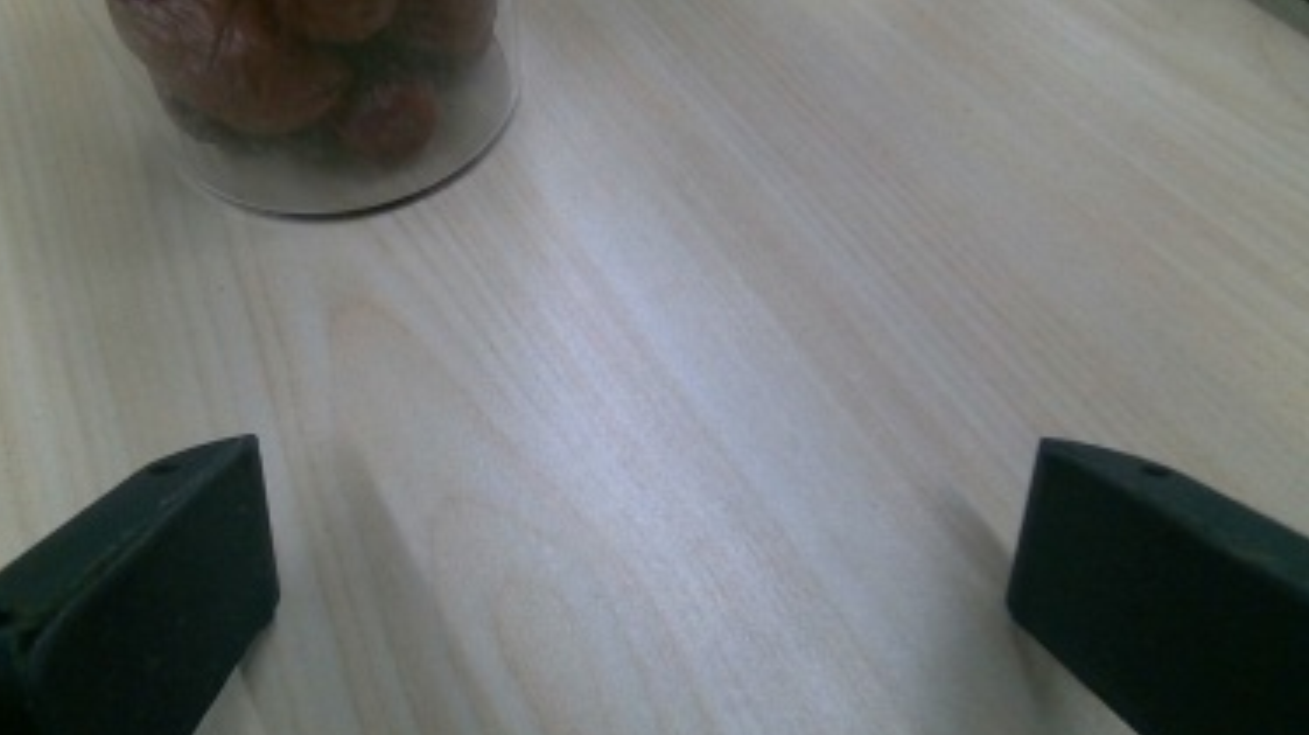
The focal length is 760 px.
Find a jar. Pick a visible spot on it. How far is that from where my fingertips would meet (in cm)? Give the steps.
Where the fingertips would meet: pixel (633, 460), depth ≈ 11.2 cm
Jar: pixel (341, 96), depth ≈ 10.9 cm
Ahead = object depth - fingertip depth = 10.9 - 11.2 = -0.3 cm
Right of the fingertips ≈ -4.2 cm
Down from the fingertips ≈ -5.2 cm
Total distance = √(ahead² + right² + down²) = √((-0.3)² + (-4.2)² + (-5.2)²) = 6.7 cm
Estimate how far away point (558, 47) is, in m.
0.144
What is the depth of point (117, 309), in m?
0.117
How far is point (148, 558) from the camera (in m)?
0.062
